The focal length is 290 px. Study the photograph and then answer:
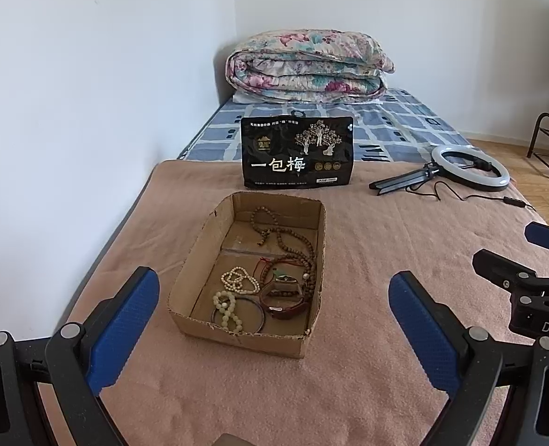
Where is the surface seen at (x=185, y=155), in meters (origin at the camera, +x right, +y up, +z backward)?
(-0.259, 0.192, -0.793)

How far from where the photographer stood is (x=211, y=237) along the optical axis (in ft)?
1.45

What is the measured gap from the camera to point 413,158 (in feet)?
2.45

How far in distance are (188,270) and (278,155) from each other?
0.31 metres

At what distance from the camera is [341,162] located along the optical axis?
587 mm

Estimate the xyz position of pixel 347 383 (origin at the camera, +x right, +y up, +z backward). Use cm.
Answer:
(8.4, -18.9, -29.1)

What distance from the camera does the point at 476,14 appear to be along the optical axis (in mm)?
1106

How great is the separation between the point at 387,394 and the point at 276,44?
3.897 feet

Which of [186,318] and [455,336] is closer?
[455,336]

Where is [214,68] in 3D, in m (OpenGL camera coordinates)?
(-0.255, 0.643, -1.067)

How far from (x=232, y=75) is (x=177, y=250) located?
90.3 cm

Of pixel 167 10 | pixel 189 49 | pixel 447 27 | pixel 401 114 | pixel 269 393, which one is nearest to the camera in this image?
pixel 269 393

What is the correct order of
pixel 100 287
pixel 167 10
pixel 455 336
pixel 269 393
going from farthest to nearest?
pixel 167 10, pixel 100 287, pixel 269 393, pixel 455 336

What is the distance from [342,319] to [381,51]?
1134 millimetres

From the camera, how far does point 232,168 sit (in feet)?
2.21

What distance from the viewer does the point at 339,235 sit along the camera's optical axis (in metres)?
0.49

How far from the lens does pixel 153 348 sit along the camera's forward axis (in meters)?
0.32

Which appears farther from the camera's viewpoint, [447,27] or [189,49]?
[447,27]

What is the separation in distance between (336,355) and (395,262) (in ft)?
0.63

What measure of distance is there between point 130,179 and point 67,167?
0.20 meters

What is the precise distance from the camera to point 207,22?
906 mm

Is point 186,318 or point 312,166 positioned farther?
point 312,166

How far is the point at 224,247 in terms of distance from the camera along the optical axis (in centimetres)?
46.5
